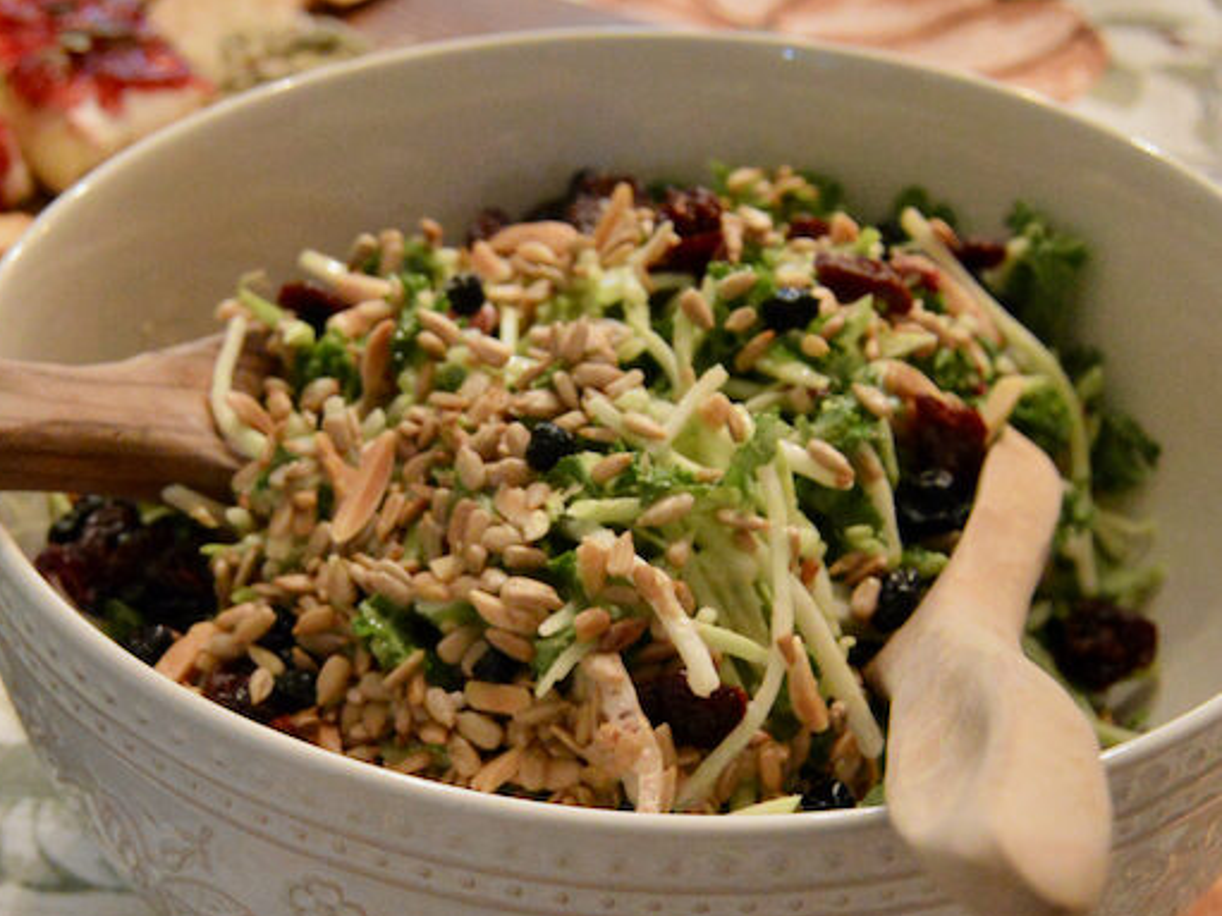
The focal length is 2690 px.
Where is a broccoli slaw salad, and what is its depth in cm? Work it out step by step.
Position in the image: (630, 493)
Opposite edges: (37, 560), (1137, 426)
Apparent size = sqrt((1137 - 37)^2 + (560 - 426)^2) = 1108 px
Physical size ≈ 22.7 cm
Depth = focal length * physical size / apparent size = 2690 * 22.7 / 1108 = 55.1 cm
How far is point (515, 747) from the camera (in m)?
0.51
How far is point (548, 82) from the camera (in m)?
0.65
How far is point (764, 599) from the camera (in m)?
0.53
